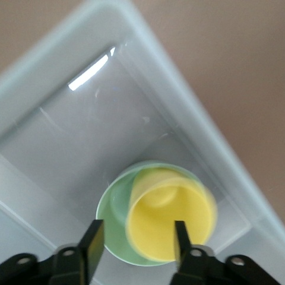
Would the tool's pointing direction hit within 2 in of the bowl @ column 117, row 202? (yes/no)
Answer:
Yes
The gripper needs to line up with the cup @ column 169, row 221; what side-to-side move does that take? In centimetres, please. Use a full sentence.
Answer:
The sideways correction needed to align the end effector with the cup @ column 169, row 221 is 2.7 cm right.
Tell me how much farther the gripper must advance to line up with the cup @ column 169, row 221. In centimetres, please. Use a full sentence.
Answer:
In the pointing direction, the distance still to close between the jaws and the cup @ column 169, row 221 is 6.9 cm.
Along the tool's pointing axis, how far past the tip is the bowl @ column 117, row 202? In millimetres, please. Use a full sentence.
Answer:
In the pointing direction, the distance still to close between the jaws and the bowl @ column 117, row 202 is 108 mm.
